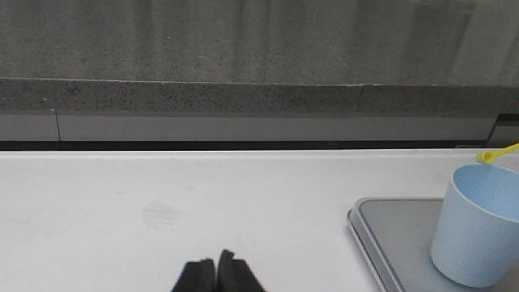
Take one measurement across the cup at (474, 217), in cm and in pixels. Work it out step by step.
Actual size ≈ 10.0 cm
Edge pixels: (474, 164), (474, 286)
Size in the image = 286 − 164 = 122 px
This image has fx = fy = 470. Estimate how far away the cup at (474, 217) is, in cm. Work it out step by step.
Depth = focal length × actual size ÷ size in the image = 470 × 10.0 ÷ 122 = 38.5 cm
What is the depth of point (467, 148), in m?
0.655
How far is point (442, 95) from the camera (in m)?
0.578
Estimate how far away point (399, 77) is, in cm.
58.6
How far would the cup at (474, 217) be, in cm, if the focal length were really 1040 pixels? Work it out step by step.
Depth = focal length × actual size ÷ size in the image = 1040 × 10.0 ÷ 122 = 85.2 cm
